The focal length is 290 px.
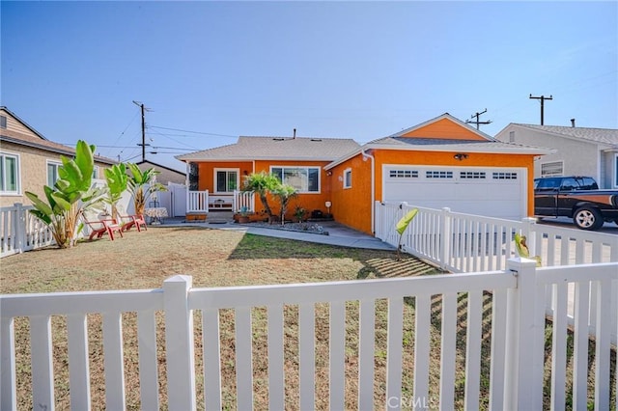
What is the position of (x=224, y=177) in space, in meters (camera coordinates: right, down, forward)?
(-4.84, -1.63, 16.91)

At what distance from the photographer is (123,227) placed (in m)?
10.2

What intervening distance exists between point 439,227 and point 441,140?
7.17 metres

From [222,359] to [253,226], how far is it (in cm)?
963

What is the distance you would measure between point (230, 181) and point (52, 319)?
1389 centimetres

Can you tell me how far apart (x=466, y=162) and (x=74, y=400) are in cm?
1145

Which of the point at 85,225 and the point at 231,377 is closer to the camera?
the point at 231,377

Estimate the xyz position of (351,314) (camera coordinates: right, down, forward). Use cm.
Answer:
(51, 131, 357)

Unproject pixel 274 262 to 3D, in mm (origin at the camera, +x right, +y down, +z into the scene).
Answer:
(-687, 1151, 5910)

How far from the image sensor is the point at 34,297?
126cm

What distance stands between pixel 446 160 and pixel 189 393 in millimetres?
10622

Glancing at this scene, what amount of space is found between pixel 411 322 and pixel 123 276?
4635 millimetres

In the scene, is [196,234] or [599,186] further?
[599,186]

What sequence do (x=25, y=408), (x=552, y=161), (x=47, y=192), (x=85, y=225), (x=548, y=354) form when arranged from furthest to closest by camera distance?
(x=552, y=161)
(x=85, y=225)
(x=47, y=192)
(x=548, y=354)
(x=25, y=408)

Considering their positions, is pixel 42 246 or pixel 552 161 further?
pixel 552 161

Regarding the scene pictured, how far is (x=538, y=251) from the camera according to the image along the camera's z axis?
12.1 feet

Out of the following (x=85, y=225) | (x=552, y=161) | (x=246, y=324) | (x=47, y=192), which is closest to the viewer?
(x=246, y=324)

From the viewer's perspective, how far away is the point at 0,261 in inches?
249

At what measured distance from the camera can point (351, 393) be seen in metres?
2.37

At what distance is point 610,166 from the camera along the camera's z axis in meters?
14.8

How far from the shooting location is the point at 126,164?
12.4m

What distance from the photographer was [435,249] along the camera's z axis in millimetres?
5828

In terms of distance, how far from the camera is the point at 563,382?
173 centimetres
